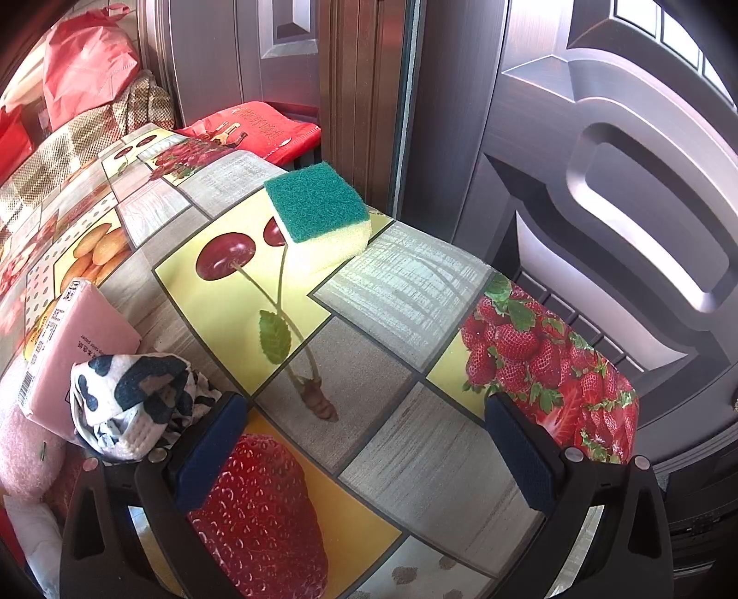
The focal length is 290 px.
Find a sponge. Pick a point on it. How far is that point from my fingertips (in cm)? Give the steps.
Where the fingertips would meet: pixel (367, 391), depth ≈ 12.9 cm
Sponge: pixel (321, 217), depth ≈ 12.9 cm
Ahead = object depth - fingertip depth = 12.9 - 12.9 = 0.0 cm
Right of the fingertips ≈ -2.2 cm
Down from the fingertips ≈ -8.2 cm
Distance = √(ahead² + right² + down²) = √(0.0² + (-2.2)² + (-8.2)²) = 8.5 cm
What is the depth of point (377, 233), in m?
0.161
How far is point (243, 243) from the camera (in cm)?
16.0
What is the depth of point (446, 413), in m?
0.108
